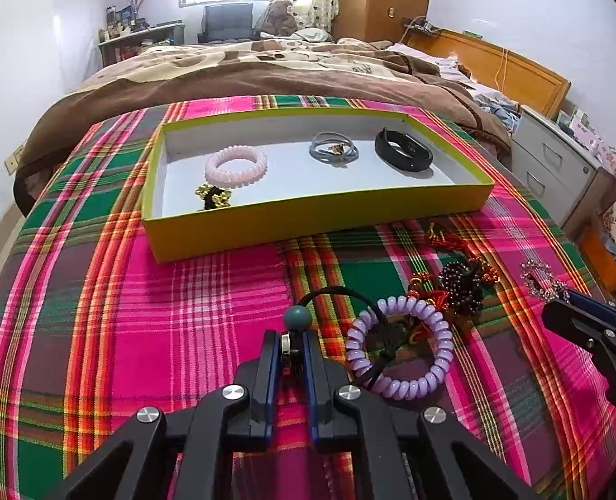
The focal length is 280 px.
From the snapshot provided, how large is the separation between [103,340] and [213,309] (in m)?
0.065

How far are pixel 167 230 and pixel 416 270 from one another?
0.151 metres

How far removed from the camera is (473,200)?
21.2cm

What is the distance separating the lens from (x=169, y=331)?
123mm

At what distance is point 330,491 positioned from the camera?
0.268ft

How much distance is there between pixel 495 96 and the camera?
99.2 cm

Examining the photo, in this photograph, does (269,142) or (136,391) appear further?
(269,142)

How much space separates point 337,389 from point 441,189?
0.165 meters

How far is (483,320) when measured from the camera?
0.487 ft

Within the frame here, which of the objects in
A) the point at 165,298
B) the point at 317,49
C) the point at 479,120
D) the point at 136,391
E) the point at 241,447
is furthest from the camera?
the point at 317,49

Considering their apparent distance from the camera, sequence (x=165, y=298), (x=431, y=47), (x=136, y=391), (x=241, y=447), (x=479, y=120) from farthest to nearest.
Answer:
(x=431, y=47) > (x=479, y=120) > (x=165, y=298) > (x=136, y=391) > (x=241, y=447)

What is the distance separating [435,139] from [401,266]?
18.8 cm

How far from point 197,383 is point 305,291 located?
0.243ft

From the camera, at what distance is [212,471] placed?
0.146 ft

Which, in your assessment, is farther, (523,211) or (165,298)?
(523,211)

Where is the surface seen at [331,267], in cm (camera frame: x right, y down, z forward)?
(1.4, 1.0, 16.4)

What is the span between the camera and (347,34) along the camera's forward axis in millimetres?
1921

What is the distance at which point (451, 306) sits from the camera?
14.1 centimetres

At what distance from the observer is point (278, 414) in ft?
0.340

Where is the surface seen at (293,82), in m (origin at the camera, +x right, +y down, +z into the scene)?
(-0.032, -0.464, 0.668)

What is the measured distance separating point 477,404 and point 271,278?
0.136m

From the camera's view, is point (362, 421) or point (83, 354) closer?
point (362, 421)

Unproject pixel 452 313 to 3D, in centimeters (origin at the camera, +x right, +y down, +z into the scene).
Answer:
(8.4, 3.5, 14.2)
